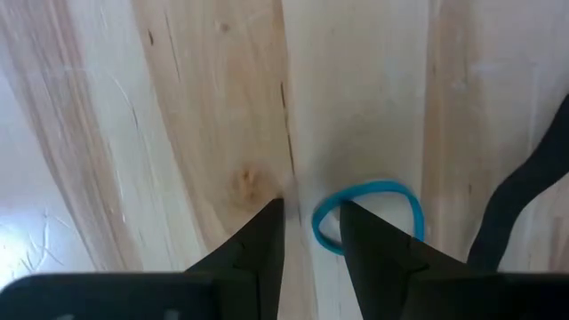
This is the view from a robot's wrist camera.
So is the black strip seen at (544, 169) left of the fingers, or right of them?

right

